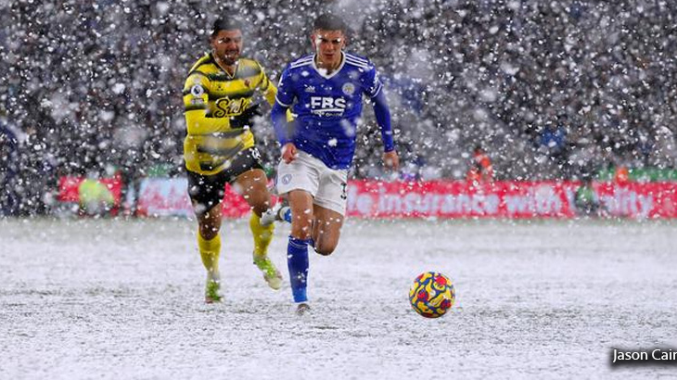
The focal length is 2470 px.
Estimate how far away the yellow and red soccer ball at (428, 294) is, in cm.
1504.7
